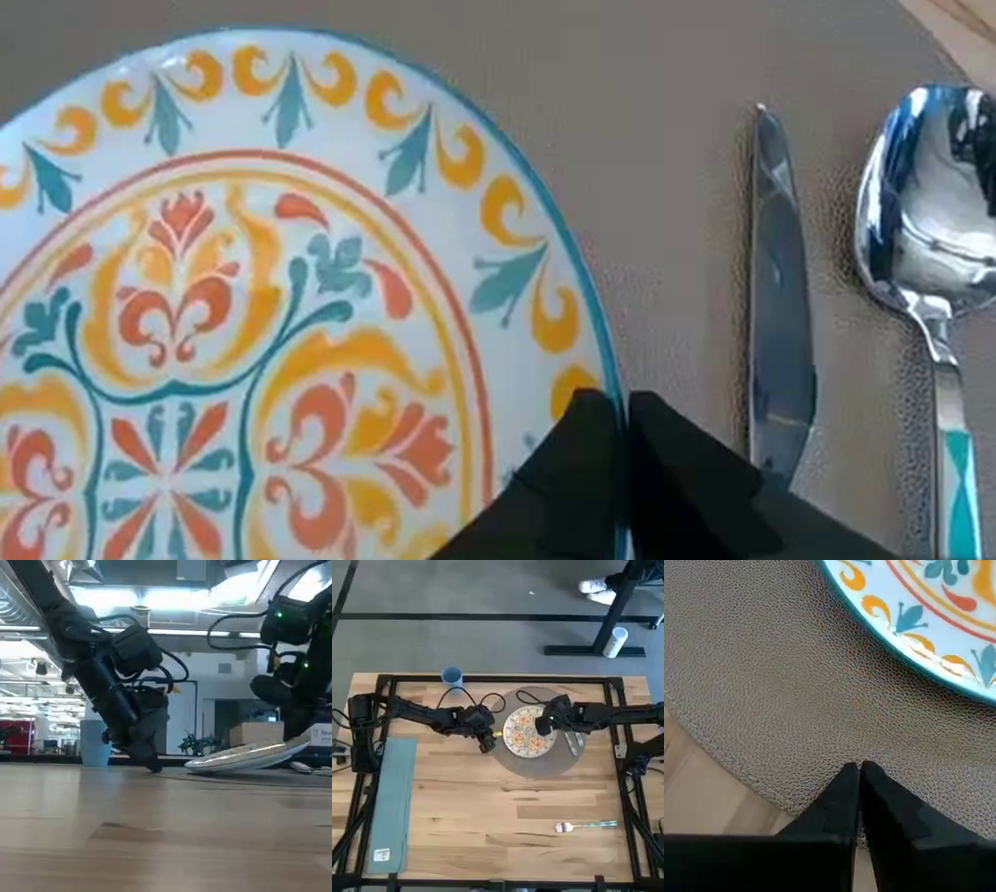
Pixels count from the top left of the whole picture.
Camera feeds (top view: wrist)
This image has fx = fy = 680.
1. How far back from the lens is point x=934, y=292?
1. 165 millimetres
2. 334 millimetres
1
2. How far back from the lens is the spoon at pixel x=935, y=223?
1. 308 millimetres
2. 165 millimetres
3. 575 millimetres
2
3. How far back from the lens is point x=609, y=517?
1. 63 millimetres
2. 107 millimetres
1
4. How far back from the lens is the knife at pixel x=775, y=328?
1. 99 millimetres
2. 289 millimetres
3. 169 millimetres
3
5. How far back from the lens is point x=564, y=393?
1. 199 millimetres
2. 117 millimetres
2
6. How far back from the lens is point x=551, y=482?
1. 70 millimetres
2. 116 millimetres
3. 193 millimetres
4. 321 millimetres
1
